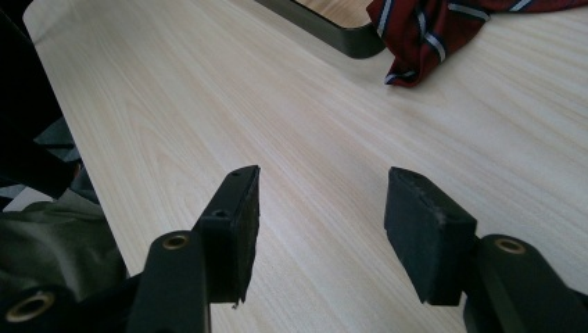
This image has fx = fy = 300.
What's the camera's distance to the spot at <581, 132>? around 15.3 cm
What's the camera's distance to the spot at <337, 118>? around 20.7 cm
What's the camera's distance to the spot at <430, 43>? around 17.2 cm
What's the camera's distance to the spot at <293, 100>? around 22.5 cm
